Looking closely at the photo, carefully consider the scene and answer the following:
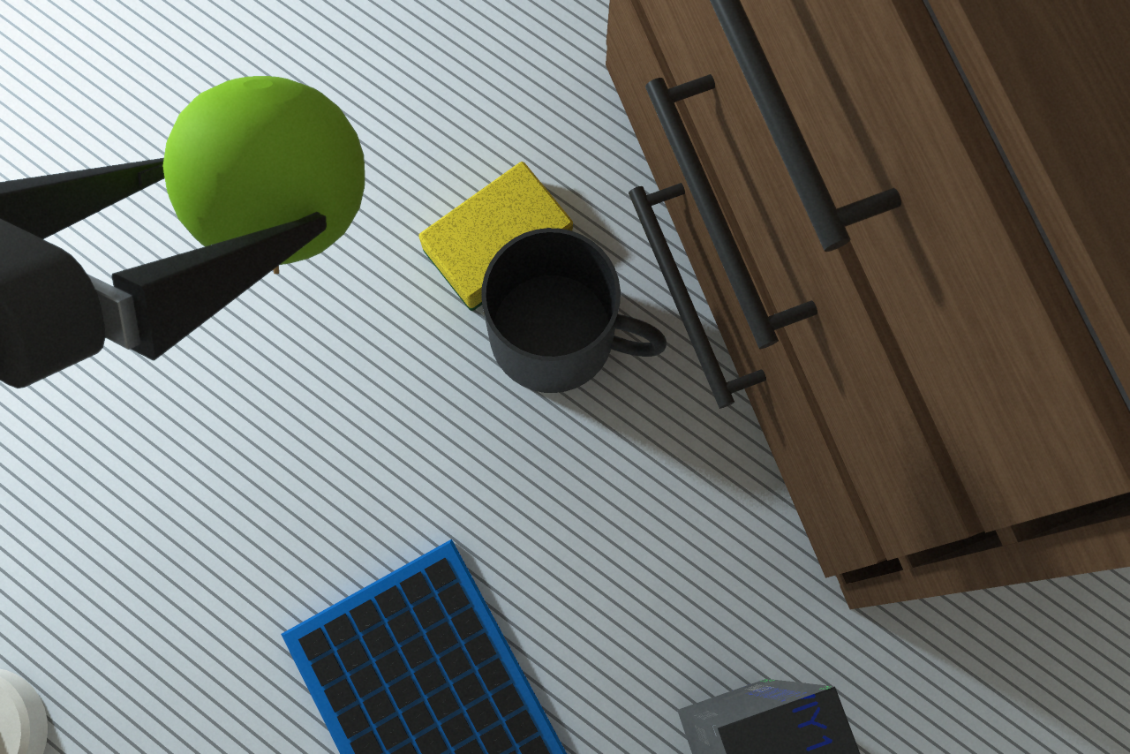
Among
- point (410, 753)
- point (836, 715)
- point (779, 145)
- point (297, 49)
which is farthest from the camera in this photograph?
point (297, 49)

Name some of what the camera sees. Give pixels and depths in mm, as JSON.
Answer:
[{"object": "sponge", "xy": [489, 229], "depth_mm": 834}]

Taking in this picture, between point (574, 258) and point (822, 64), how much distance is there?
34.1 centimetres

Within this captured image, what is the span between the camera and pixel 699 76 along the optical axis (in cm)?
65.9

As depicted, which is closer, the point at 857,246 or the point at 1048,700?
the point at 857,246

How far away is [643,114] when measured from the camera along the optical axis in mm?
820

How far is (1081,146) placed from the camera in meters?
0.378

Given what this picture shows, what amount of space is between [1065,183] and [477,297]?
508 mm

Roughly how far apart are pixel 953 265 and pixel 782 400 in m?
0.305

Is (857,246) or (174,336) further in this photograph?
(857,246)

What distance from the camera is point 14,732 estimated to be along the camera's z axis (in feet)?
2.460

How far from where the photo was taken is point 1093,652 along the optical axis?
801 mm

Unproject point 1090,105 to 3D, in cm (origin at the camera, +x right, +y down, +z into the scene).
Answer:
(17.1, -8.8, 38.2)

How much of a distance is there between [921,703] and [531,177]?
45.4 cm

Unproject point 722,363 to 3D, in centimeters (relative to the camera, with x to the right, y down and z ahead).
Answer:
(11.4, -1.0, 84.6)

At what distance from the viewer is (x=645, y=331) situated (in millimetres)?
768

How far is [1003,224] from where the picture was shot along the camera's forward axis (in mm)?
392

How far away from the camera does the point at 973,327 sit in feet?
1.440
